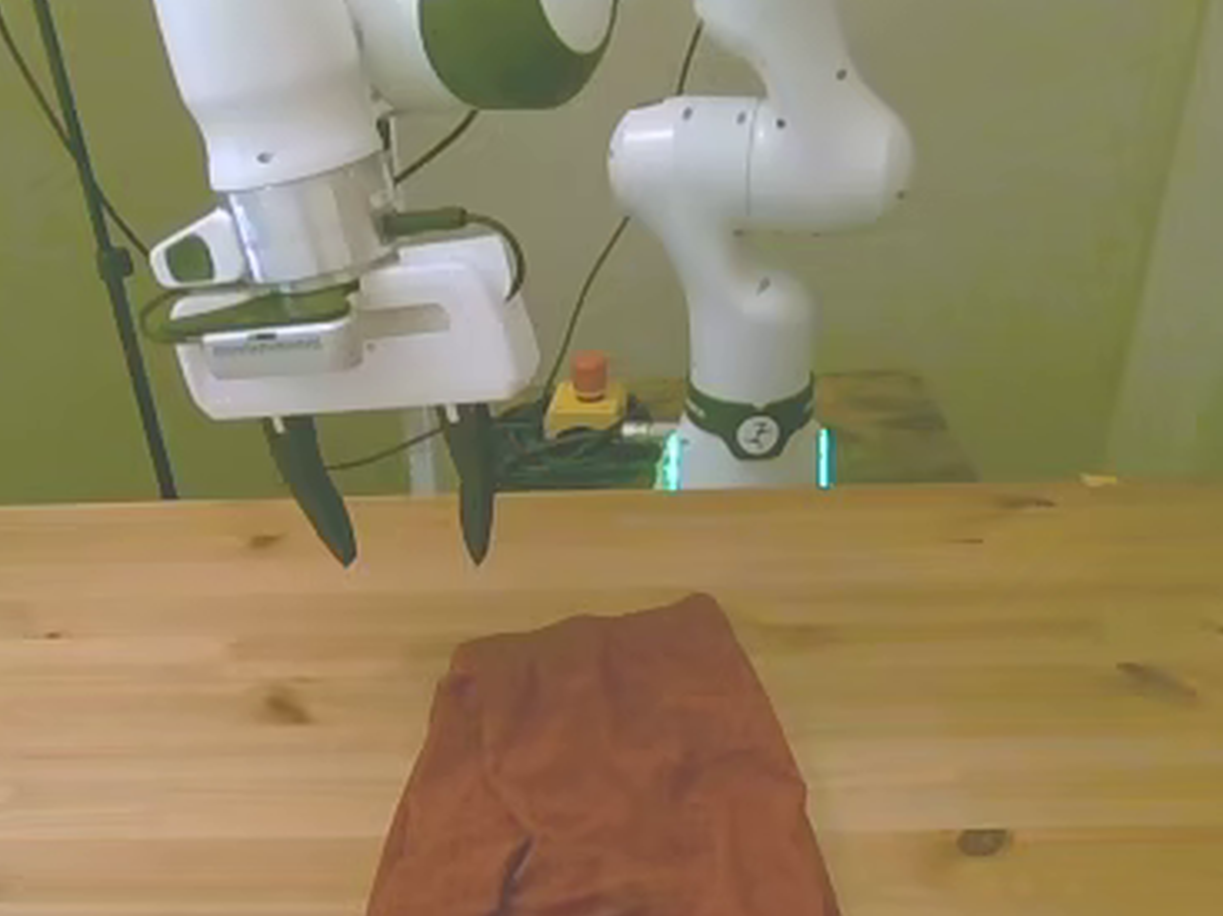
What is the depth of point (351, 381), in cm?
68.6
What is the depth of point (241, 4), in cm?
57.8
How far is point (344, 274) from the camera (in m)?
0.65
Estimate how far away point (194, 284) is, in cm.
67.1
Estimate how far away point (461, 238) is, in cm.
63.6
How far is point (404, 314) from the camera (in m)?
0.66
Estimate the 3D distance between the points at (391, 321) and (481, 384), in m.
0.06
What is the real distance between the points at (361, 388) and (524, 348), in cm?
9.0
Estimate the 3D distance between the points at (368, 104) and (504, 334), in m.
0.14
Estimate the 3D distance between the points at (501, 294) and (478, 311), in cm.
1.7
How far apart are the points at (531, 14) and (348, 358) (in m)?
0.19
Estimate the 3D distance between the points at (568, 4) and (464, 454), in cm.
22.3
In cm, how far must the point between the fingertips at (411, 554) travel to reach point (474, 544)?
5.0
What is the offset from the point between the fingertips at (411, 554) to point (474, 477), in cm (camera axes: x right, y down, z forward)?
3.9, -4.0, -4.7
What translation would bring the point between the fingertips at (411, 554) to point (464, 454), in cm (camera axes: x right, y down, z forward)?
3.5, -5.1, -6.4
